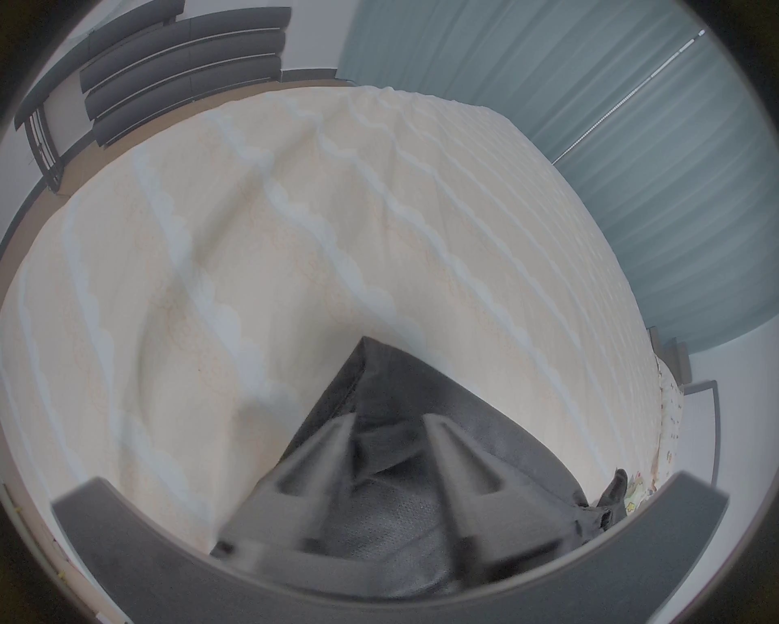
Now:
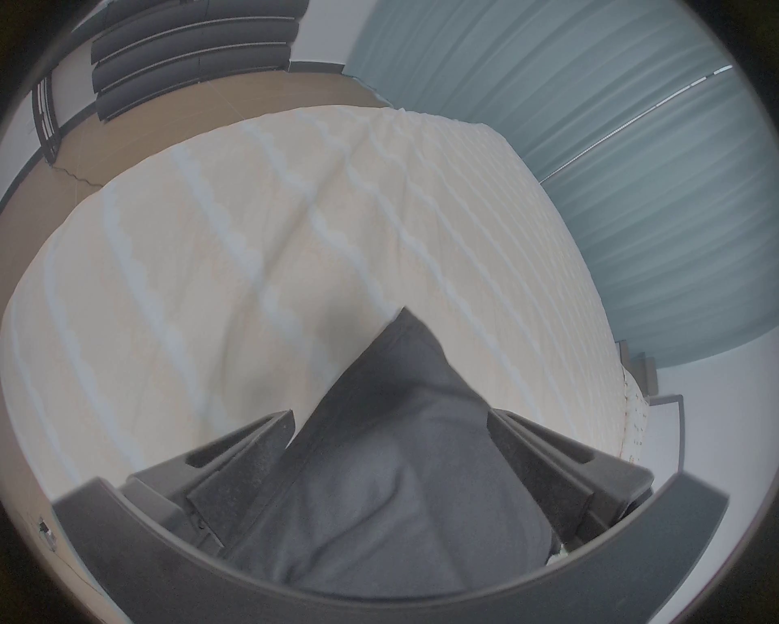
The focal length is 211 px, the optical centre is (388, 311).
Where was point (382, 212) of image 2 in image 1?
[361, 179]
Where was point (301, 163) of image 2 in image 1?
[261, 137]
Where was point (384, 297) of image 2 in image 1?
[363, 281]
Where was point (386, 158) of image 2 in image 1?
[368, 127]
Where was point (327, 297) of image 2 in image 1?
[276, 285]
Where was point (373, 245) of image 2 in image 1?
[348, 215]
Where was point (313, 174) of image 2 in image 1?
[274, 146]
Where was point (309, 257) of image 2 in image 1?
[256, 235]
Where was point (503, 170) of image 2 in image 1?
[511, 146]
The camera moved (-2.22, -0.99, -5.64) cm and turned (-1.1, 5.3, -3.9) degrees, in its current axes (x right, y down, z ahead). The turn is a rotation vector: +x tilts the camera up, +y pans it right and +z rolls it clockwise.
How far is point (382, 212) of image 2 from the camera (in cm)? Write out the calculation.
Same point in image 1: (361, 179)
Lens distortion: too large to triangulate
Estimated depth ≈ 20.5 cm
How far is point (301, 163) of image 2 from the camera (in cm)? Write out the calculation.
Same point in image 1: (261, 137)
Lens distortion: too large to triangulate
Estimated depth ≈ 17.2 cm
